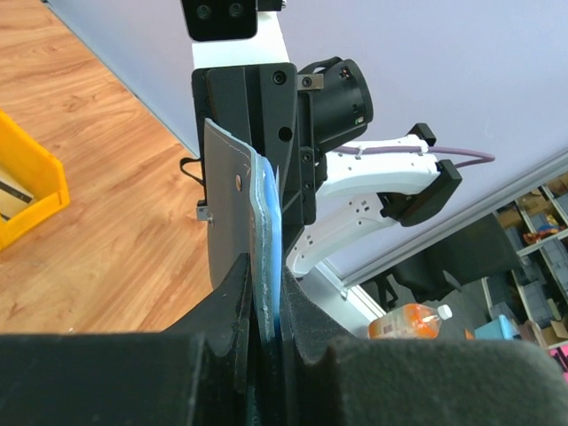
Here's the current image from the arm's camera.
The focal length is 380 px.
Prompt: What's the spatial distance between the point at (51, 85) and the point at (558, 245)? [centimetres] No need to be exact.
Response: About 567 centimetres.

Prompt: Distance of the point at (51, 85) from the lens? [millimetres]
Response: Estimated at 686 millimetres.

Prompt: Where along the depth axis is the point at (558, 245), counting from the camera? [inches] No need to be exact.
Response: 190 inches from the camera.

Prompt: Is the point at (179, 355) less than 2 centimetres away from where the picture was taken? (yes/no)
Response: no

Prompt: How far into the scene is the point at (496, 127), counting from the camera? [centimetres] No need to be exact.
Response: Estimated at 77 centimetres.

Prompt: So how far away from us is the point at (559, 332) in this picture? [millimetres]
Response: Its depth is about 4139 millimetres.

